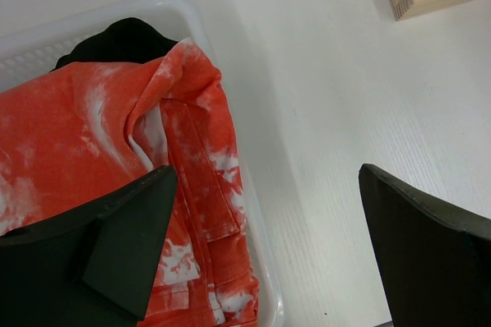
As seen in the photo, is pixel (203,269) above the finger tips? no
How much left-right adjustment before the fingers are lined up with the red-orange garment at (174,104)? 8.4 centimeters to the left
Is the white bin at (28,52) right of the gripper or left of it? left
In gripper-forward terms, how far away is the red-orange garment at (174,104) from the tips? about 12.8 centimeters
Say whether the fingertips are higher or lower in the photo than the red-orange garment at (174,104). lower
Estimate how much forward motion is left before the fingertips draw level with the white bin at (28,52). about 18.3 centimeters
